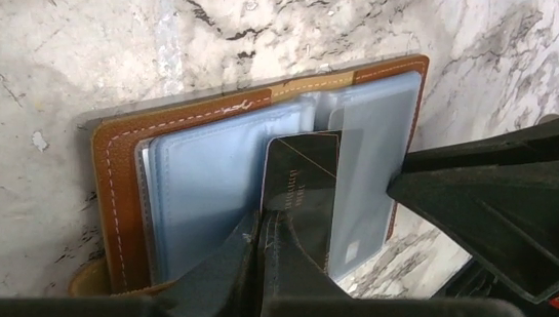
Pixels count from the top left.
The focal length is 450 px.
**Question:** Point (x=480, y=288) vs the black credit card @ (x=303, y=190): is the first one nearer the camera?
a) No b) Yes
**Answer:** a

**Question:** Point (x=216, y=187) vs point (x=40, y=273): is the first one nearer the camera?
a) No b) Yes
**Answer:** a

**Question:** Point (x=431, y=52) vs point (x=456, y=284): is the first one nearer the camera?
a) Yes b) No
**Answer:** a

